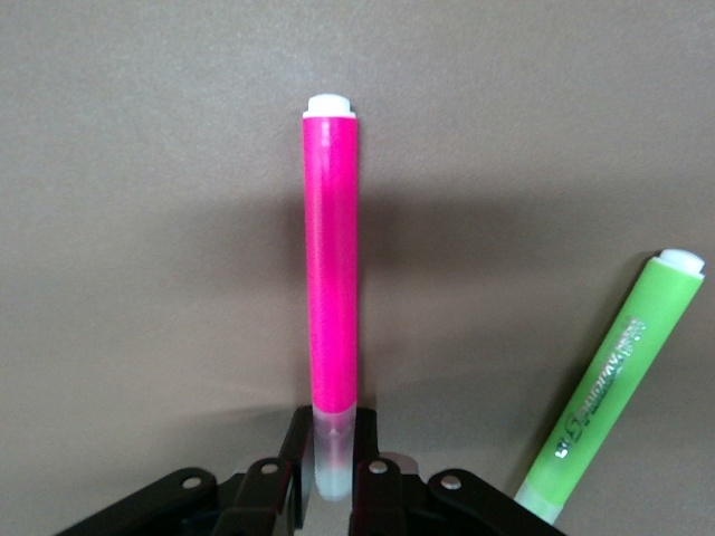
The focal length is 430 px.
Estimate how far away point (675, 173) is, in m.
0.134
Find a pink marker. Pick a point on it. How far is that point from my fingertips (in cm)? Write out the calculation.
Where the fingertips would meet: at (333, 436), depth ≈ 16.4 cm
Pink marker: at (329, 120), depth ≈ 11.6 cm
Ahead = object depth − fingertip depth = 11.6 − 16.4 = -4.8 cm
Right of the fingertips ≈ 0.2 cm
Down from the fingertips ≈ -10.3 cm
Straight-line distance = √(ahead² + right² + down²) = √((-4.8)² + 0.2² + (-10.3)²) = 11.4 cm
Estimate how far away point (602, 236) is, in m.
0.140
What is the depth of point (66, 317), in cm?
14.6
